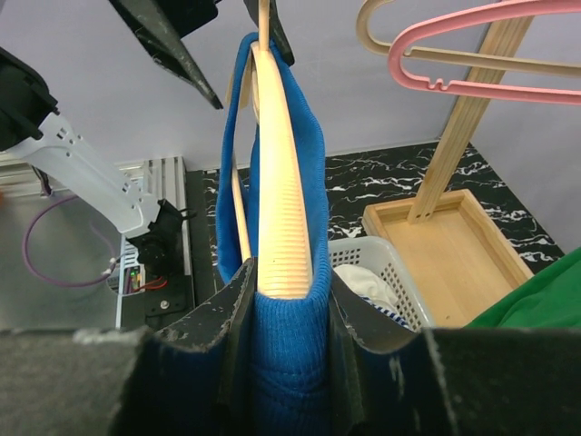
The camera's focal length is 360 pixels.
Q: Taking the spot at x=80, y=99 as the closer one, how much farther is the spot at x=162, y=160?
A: Estimated 0.146 metres.
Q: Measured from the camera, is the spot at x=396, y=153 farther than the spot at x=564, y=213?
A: Yes.
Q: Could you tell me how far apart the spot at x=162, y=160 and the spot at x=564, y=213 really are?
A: ~0.886 metres
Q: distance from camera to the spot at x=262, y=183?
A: The spot at x=262, y=183 sits about 0.125 metres away.
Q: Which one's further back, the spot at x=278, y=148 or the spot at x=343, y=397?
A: It's the spot at x=278, y=148.
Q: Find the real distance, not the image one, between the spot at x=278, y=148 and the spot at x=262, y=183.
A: Straight line: 0.015 metres.
